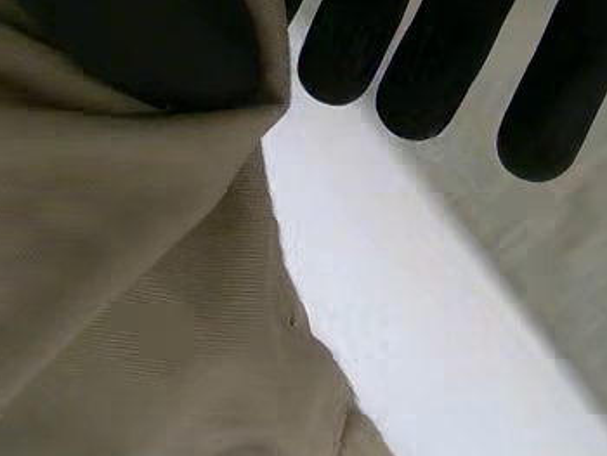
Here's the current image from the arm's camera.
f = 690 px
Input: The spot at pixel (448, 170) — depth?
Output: By my estimate, the spot at pixel (448, 170) is 0.723 m from the camera.
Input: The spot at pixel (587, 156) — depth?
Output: The spot at pixel (587, 156) lies at roughly 0.626 m from the camera.
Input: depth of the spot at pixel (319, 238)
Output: The distance from the camera to the spot at pixel (319, 238) is 0.502 m.
